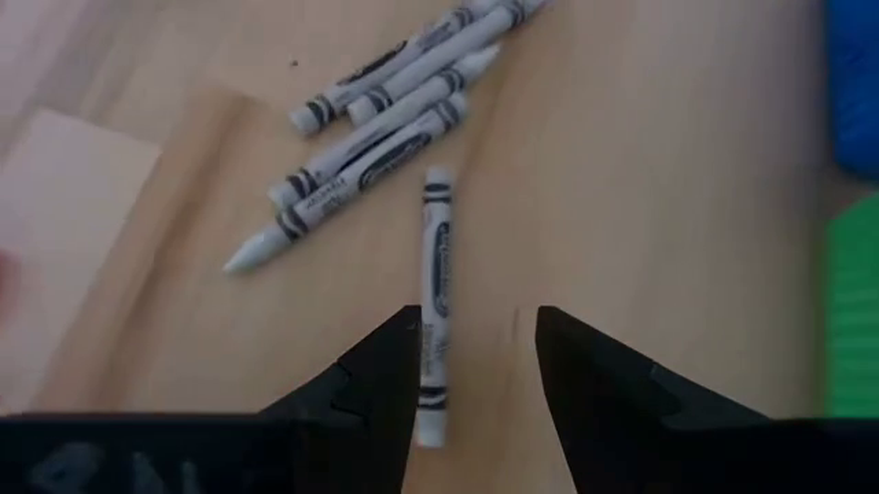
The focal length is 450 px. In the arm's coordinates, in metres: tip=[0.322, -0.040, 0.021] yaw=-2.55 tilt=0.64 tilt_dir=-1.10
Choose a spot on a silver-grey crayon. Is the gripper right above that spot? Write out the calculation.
Silver-grey crayon: pixel (436, 302)
Going straight down, the gripper lands at: (468, 339)
Offset right in the picture ≈ -0.010 m
Offset up in the picture ≈ 0.010 m
Picture right, in the arm's axes = (cos(yaw), sin(yaw)) = (cos(-2.55), sin(-2.55)) = (-0.830, -0.558)
Picture up, in the arm's axes = (-sin(yaw), cos(yaw)) = (0.558, -0.830)
Move = offset right × picture right + offset up × picture up = -0.010 × (-0.830, -0.558) + 0.010 × (0.558, -0.830) = (0.014, -0.003) m
Goal = tip + move = (0.322, -0.040) + (0.014, -0.003) = (0.336, -0.043) m
Length of the move = √(0.014² + (-0.003)²) = 0.014 m
Lined up (within 0.02 m)? 0.014 < 0.02, so yes
